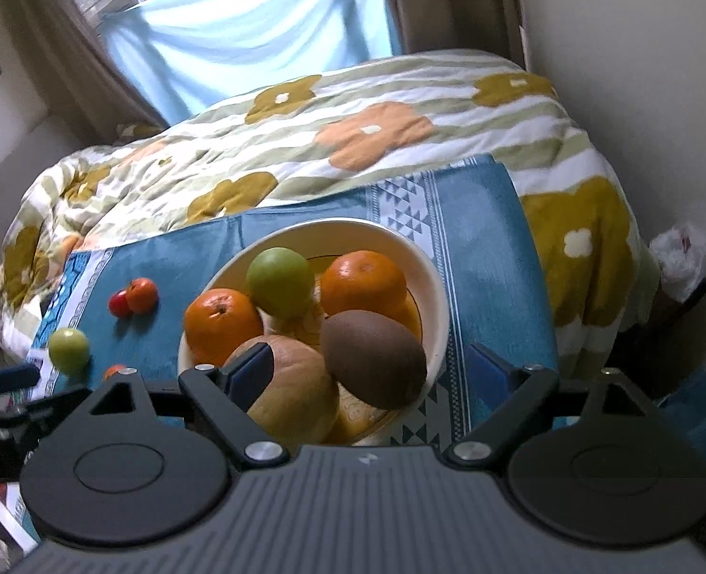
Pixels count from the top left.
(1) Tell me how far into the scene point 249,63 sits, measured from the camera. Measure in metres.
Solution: ~1.326 metres
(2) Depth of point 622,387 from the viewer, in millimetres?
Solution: ~70 millimetres
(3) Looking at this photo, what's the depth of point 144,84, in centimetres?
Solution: ~133.9 centimetres
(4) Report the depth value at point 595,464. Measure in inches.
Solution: ~1.8 inches
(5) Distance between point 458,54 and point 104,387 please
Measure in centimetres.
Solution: ~131.7 centimetres
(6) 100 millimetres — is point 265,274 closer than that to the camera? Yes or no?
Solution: no
